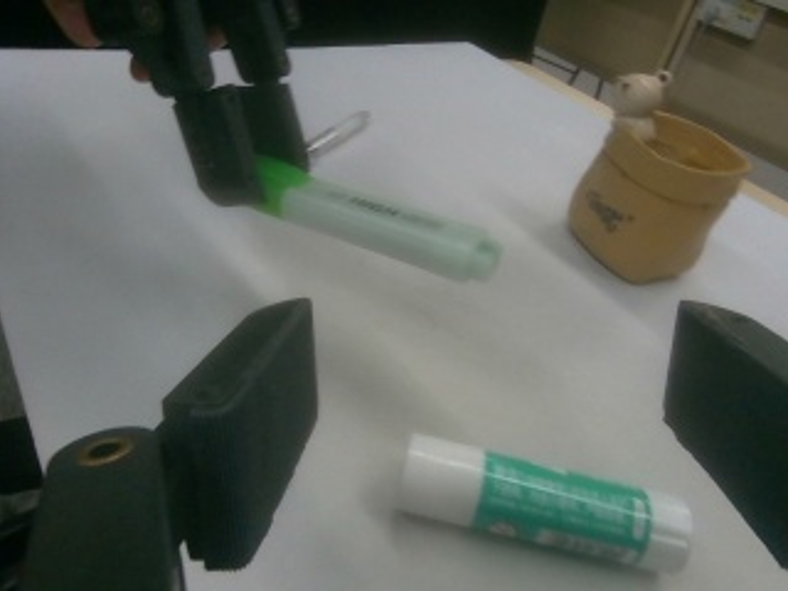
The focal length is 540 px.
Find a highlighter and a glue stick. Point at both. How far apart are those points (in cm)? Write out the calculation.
Highlighter: pixel (390, 227), depth ≈ 18.5 cm
Glue stick: pixel (545, 503), depth ≈ 17.3 cm
Gap in the image plane ≈ 10.4 cm
Depth gap = 18.5 - 17.3 = 1.2 cm
Straight-line distance = √(gap in the image plane² + depth gap²) = √(10.4² + 1.2²) = 10.5 cm
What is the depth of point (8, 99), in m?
0.339
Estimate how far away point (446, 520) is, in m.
0.178
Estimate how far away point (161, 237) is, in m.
0.271
